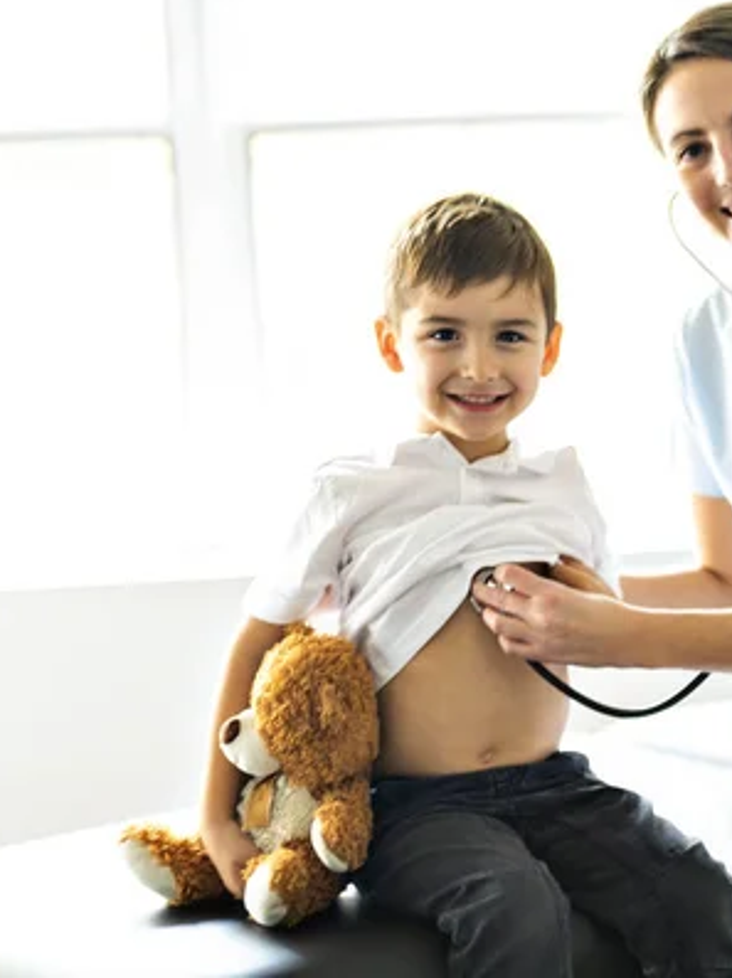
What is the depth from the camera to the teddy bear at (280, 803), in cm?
157.6
